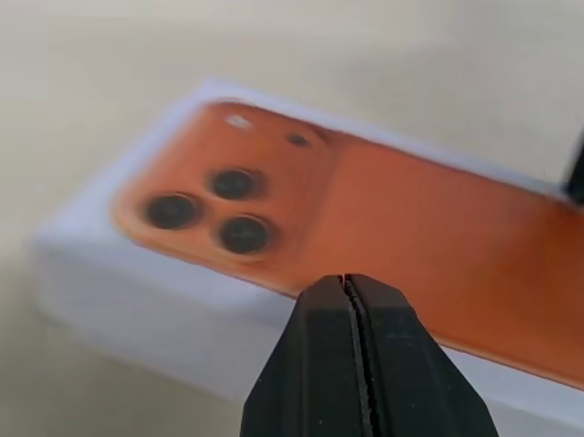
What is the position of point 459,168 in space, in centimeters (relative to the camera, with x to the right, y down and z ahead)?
(4.9, -1.4, 14.9)

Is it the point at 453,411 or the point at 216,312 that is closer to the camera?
the point at 453,411

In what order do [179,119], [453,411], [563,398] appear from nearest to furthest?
[453,411], [563,398], [179,119]

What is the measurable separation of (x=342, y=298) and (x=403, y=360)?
17 mm

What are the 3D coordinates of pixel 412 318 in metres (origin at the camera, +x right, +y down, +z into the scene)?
(0.018, 0.015, 0.073)

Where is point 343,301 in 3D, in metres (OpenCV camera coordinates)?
(0.008, 0.013, 0.078)

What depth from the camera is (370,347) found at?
68 millimetres

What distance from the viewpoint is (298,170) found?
12.8cm

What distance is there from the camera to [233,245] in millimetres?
109

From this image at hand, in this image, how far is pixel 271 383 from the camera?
0.066 m

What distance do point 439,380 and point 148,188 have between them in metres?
0.083

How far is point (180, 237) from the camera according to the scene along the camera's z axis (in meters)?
0.111

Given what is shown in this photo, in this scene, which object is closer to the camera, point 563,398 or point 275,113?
point 563,398

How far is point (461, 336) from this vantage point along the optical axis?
98 mm

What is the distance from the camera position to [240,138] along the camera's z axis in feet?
0.444

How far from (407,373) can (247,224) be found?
0.058 m

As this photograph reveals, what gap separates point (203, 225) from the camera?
112 millimetres

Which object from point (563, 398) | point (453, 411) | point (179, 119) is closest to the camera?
point (453, 411)

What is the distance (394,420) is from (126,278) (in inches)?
2.73

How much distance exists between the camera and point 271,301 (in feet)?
0.329

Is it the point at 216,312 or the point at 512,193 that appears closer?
the point at 216,312
